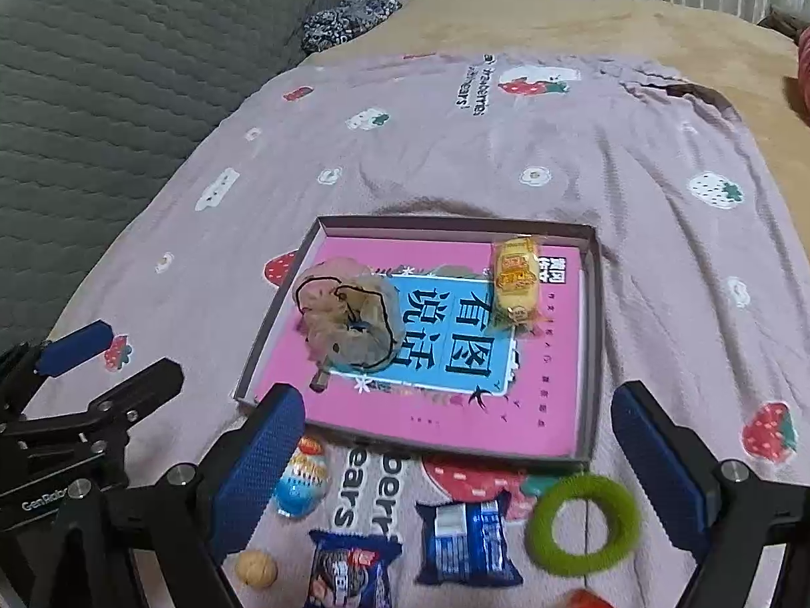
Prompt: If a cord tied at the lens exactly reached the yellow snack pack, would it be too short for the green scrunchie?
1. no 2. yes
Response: 1

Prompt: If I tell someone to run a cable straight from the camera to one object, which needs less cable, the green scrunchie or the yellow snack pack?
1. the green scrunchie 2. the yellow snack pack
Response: 1

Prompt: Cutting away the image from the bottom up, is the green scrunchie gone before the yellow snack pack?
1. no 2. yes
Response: 2

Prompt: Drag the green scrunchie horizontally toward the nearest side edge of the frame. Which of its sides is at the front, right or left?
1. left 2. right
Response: 2

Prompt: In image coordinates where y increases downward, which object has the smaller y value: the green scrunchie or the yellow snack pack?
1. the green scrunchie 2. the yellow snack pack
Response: 2

